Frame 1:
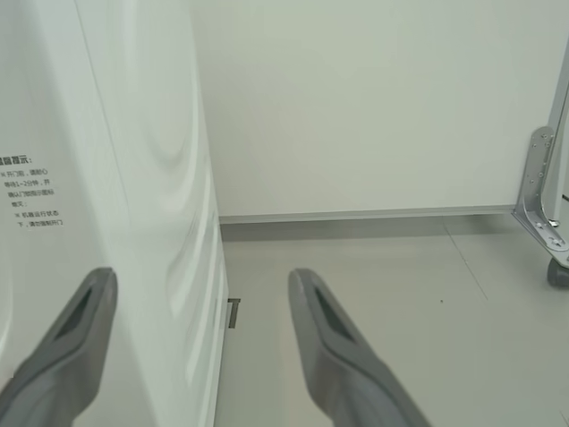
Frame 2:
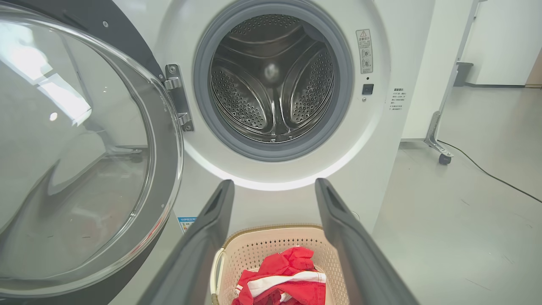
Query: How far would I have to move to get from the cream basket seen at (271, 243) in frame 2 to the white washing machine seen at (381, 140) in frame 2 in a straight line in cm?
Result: 35.7 cm
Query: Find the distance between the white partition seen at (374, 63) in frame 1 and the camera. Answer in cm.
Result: 83.0 cm
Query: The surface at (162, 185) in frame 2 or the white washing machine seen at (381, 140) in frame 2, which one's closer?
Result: the surface at (162, 185) in frame 2
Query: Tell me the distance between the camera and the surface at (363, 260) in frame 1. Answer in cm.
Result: 93.8 cm
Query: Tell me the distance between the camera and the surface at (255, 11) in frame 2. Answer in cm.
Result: 36.1 cm
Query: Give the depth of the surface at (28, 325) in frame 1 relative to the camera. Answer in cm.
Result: 26.9 cm
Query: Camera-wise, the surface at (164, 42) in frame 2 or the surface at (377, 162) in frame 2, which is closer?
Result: the surface at (164, 42) in frame 2
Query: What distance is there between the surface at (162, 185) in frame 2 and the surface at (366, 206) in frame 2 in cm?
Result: 48.7 cm
